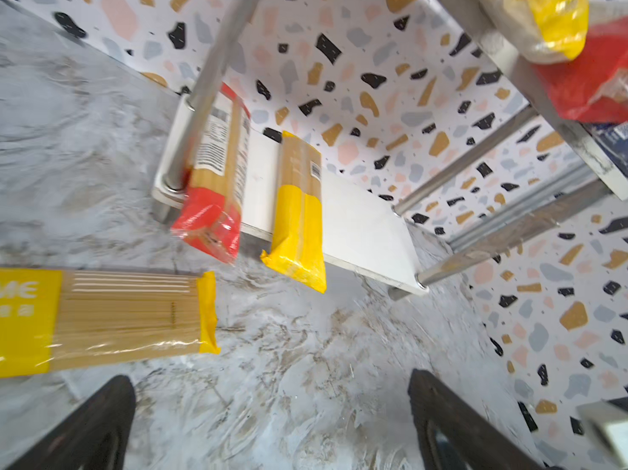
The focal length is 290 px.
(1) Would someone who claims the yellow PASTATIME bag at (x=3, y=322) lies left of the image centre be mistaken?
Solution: no
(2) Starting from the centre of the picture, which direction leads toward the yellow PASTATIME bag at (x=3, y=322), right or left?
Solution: left
